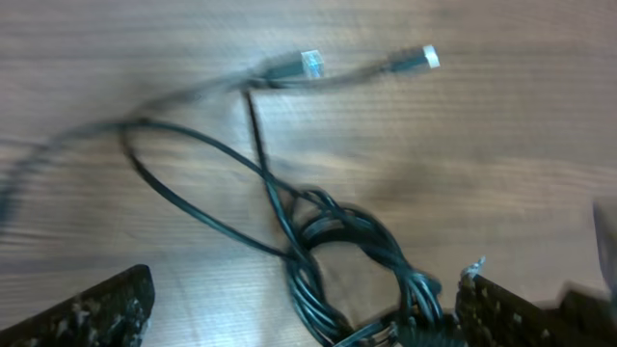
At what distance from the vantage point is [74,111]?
0.180 metres

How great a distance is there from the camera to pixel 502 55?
0.280m

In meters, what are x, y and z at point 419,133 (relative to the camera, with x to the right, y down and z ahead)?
(0.093, -0.034, 0.263)

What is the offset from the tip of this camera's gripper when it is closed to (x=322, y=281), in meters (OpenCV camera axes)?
(0.012, 0.054, 0.159)

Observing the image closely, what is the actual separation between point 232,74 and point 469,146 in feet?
0.707

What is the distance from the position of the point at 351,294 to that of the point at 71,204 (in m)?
0.213

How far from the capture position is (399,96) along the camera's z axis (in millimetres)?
250

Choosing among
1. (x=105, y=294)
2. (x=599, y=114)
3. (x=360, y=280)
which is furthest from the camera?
(x=599, y=114)

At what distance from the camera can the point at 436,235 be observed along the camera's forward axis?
28.8cm

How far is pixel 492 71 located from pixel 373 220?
0.564 ft

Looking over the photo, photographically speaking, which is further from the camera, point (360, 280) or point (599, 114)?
point (599, 114)

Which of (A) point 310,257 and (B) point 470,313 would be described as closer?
(B) point 470,313

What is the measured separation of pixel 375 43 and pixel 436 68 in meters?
0.060

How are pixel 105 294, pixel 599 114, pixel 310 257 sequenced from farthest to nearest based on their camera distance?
pixel 599 114 > pixel 310 257 > pixel 105 294

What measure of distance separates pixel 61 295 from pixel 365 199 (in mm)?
217

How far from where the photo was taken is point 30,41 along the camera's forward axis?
0.168m

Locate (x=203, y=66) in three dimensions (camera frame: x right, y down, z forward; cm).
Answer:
(-6.7, -6.8, 19.9)

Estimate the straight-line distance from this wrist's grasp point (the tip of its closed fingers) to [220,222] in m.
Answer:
0.138

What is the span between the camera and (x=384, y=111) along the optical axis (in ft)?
0.813

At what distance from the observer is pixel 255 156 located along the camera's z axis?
0.721ft

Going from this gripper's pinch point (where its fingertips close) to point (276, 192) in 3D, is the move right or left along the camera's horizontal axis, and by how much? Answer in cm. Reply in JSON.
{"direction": "left", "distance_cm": 2.3}

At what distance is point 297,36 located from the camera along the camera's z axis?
21.5 centimetres

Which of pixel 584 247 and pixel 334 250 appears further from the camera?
pixel 584 247

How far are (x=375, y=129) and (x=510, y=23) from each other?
0.538ft

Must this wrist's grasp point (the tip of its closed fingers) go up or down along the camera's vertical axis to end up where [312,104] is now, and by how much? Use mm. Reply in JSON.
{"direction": "up", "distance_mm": 84}

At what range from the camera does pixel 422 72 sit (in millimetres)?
254

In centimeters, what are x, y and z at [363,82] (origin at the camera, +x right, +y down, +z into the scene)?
(4.1, -7.0, 23.8)
